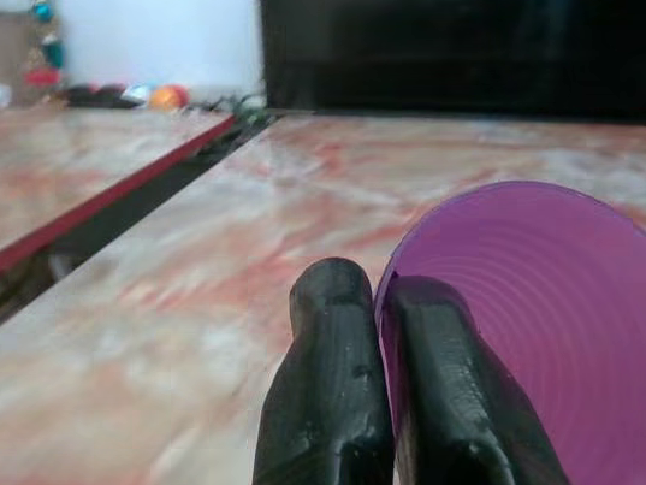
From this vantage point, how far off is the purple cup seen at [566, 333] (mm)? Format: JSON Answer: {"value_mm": 124}
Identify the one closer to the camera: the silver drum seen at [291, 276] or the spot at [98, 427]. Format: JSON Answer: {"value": null}
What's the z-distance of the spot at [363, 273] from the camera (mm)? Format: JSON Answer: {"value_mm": 100}
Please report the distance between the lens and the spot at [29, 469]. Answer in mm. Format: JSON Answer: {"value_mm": 241}
